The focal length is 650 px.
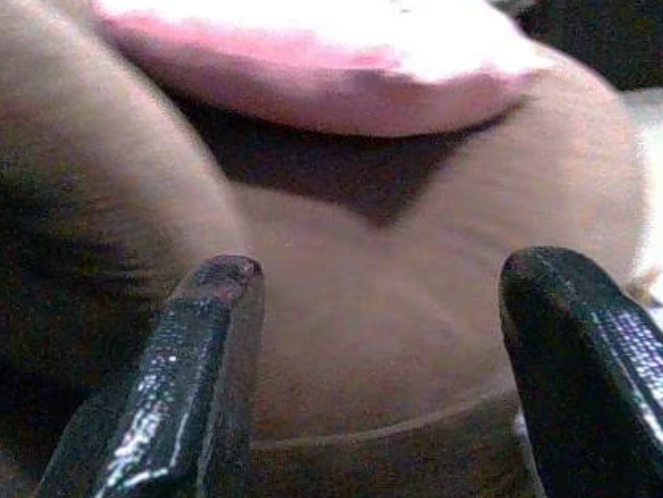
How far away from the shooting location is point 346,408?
0.44m

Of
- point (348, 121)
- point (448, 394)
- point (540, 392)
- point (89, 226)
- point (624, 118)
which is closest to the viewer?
point (540, 392)

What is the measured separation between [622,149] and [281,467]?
0.45 metres

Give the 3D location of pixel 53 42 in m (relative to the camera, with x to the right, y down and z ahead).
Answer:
(-0.156, -0.116, 0.359)

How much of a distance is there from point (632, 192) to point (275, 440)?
15.49 inches

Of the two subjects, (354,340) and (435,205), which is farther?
(435,205)

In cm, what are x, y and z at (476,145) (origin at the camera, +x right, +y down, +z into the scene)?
(13.2, -9.5, 59.4)

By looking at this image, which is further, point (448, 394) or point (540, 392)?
point (448, 394)

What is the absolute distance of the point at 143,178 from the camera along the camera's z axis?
356 millimetres

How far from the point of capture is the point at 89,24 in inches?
23.77

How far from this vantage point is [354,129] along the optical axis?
1.734 ft

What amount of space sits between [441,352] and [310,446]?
0.11m

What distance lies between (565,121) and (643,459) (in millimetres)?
637

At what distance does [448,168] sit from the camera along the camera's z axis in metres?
0.57

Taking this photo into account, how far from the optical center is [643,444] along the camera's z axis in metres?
0.06

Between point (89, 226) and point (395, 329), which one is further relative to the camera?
point (395, 329)

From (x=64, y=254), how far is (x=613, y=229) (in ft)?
1.40

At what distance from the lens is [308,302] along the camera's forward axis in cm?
48.9

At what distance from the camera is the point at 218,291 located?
3.25 inches

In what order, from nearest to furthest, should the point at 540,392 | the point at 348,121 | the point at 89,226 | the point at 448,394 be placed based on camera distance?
the point at 540,392 → the point at 89,226 → the point at 448,394 → the point at 348,121

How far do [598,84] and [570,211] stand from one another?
0.28 metres

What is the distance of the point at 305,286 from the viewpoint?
0.50 meters

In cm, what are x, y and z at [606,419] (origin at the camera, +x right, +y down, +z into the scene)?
(2.8, 1.8, 6.8)
